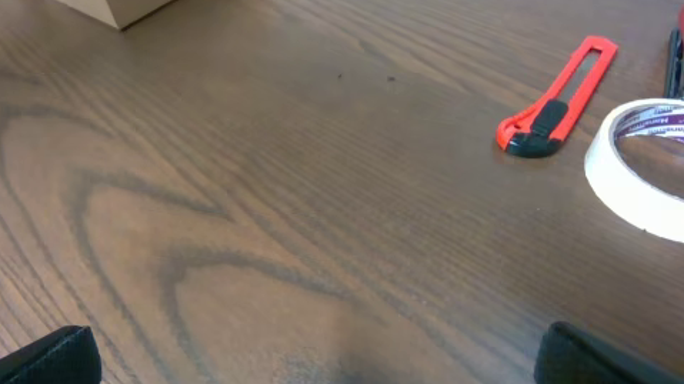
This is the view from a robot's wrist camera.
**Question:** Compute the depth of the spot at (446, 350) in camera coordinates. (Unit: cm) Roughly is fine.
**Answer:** 22 cm

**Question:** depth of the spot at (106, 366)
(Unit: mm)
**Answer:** 213 mm

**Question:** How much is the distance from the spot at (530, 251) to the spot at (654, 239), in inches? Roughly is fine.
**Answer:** 3 in

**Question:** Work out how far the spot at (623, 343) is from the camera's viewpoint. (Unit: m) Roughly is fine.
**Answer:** 0.22 m

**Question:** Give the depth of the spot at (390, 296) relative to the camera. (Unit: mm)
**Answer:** 236 mm

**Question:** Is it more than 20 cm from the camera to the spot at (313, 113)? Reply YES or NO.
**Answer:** YES

